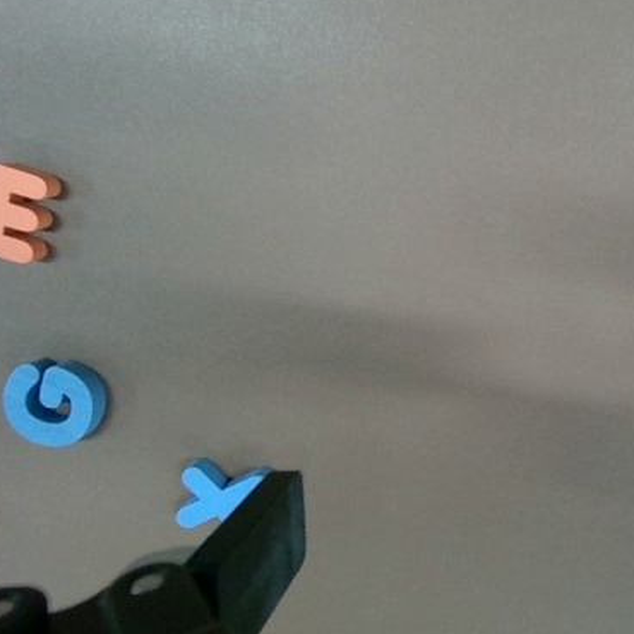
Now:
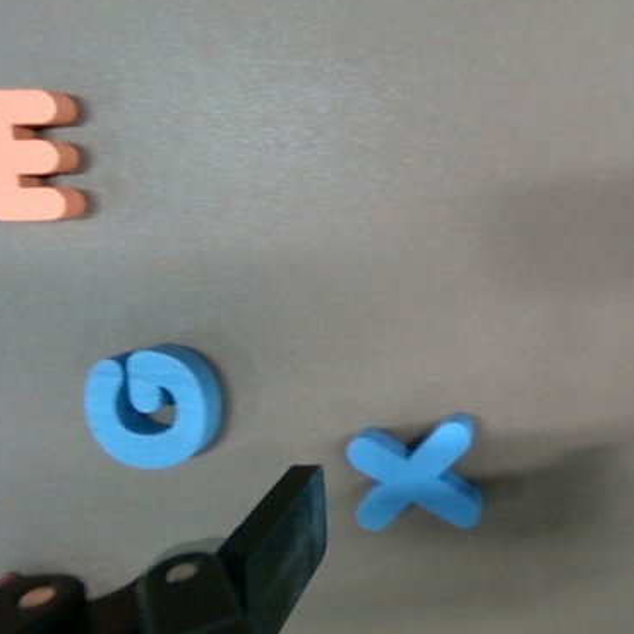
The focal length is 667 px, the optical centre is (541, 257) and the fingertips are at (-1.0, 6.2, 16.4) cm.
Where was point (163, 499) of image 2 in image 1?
[47, 468]
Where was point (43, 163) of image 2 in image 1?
[23, 223]
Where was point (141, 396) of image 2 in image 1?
[48, 396]
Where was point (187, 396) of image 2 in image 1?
[80, 405]
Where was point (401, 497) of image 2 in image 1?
[210, 513]
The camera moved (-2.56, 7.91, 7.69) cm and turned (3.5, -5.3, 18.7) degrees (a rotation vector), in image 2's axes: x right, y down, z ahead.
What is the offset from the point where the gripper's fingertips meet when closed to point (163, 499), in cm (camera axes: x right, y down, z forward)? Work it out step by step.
In image 1: (47, 468)
Lens distortion: small
With the camera's turn undone = (47, 468) rotated by (-3.5, 5.3, -18.7) degrees = (219, 635)
Parallax in y = 635 - 499 = 136 px
Pixels from centre = 635 - 257 = 378 px
Depth = (focal length * move down - pixels from centre * move ahead) / parallax = (667 * 7.91 - 378 * 7.69) / 136 = (5275.97 - 2906.82) / 136 = 2369.15 / 136 = 17.4 cm
Right of the camera ≈ -10.0 cm
Down from the camera ≈ 6.4 cm
From the fingertips = (right, down, depth) - fingertips = (-10.0, 6.4, 17.4) - (-1.0, 6.2, 16.4) = (-9.0, 0.2, 1.0) cm
Is that point where the fingertips would close? no
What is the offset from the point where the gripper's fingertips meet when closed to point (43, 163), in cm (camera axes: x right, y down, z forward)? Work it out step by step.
In image 1: (23, 223)
Lens distortion: small
With the camera's turn undone = (23, 223) rotated by (-3.5, 5.3, -18.7) degrees = (133, 413)
Parallax in y = 413 - 163 = 250 px
Pixels from centre = 413 - 257 = 156 px
Depth = (focal length * move down - pixels from centre * move ahead) / parallax = (667 * 7.91 - 156 * 7.69) / 250 = (5275.97 - 1199.64) / 250 = 4076.33 / 250 = 16.3 cm
Right of the camera = (x - centre x) * depth / focal length = (43 - 541) * 16.3 / 667 = -12.2 cm
Down from the camera = (y - centre y) * depth / focal length = (163 - 257) * 16.3 / 667 = -2.3 cm
From the fingertips = (right, down, depth) - fingertips = (-12.2, -2.3, 16.3) - (-1.0, 6.2, 16.4) = (-11.2, -8.5, -0.1) cm
Is that point where the fingertips would close? no
